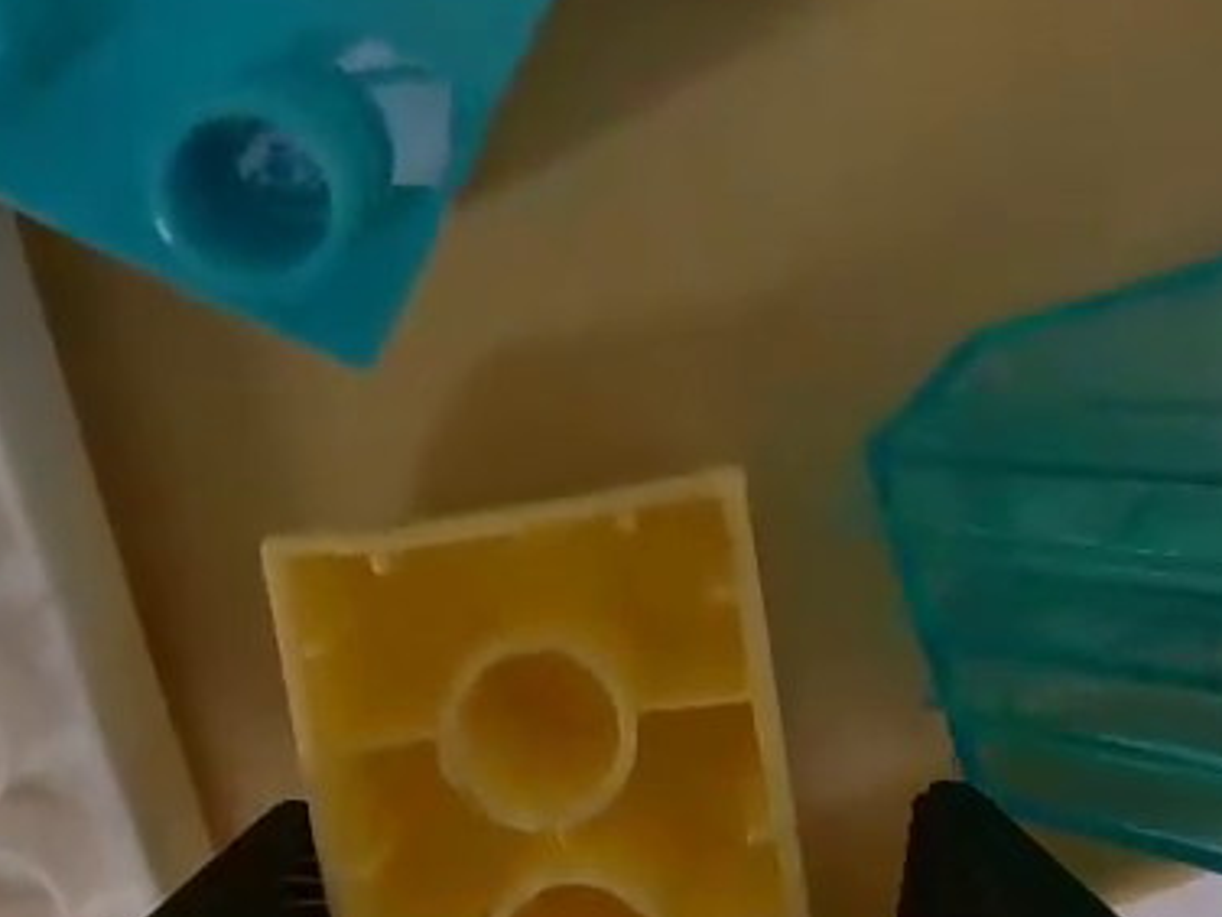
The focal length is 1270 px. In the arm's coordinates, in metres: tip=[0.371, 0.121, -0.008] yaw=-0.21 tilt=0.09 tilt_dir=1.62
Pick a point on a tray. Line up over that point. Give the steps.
Tray: pixel (853, 183)
Spot straight below the gripper: (625, 866)
Offset right in the picture ≈ 0.016 m
Offset up in the picture ≈ 0.048 m
Picture right, in the arm's axes = (cos(yaw), sin(yaw)) = (cos(-0.21), sin(-0.21)) = (0.978, -0.208)
Picture up, in the arm's axes = (-sin(yaw), cos(yaw)) = (0.208, 0.978)
Move = offset right × picture right + offset up × picture up = 0.016 × (0.978, -0.208) + 0.048 × (0.208, 0.978) = (0.026, 0.044) m
Goal = tip + move = (0.371, 0.121) + (0.026, 0.044) = (0.397, 0.165) m
Length of the move = √(0.026² + 0.044²) = 0.051 m
Lined up before the move (within 0.02 m)? 0.051 ≥ 0.02, so no
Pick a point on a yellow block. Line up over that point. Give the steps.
Yellow block: pixel (567, 834)
Spot straight below the gripper: (625, 866)
Offset right in the picture ≈ -0.003 m
Offset up in the picture ≈ 0.012 m
Picture right, in the arm's axes = (cos(yaw), sin(yaw)) = (cos(-0.21), sin(-0.21)) = (0.978, -0.208)
Picture up, in the arm's axes = (-sin(yaw), cos(yaw)) = (0.208, 0.978)
Move = offset right × picture right + offset up × picture up = -0.003 × (0.978, -0.208) + 0.012 × (0.208, 0.978) = (0.000, 0.012) m
Goal = tip + move = (0.371, 0.121) + (0.000, 0.012) = (0.371, 0.133) m
Length of the move = √(0.000² + 0.012²) = 0.012 m
Lined up before the move (within 0.02 m)? 0.012 < 0.02, so yes
